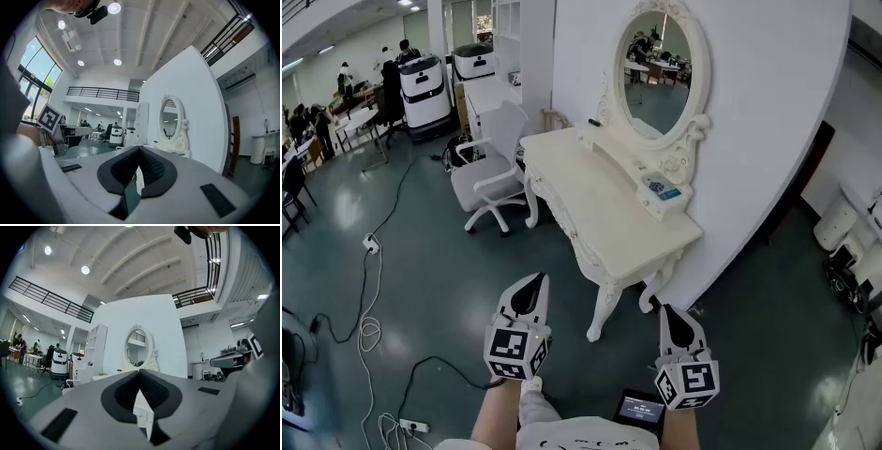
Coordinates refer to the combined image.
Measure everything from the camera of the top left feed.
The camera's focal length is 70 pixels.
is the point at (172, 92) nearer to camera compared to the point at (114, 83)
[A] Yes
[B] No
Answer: A
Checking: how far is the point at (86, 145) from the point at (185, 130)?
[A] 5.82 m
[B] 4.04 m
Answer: B
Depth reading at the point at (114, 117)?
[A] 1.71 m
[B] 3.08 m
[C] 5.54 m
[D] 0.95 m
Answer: C
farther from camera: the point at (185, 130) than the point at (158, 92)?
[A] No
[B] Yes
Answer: A
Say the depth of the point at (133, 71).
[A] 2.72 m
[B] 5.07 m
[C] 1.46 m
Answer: B
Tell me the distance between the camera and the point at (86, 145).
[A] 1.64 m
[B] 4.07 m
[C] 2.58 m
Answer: C
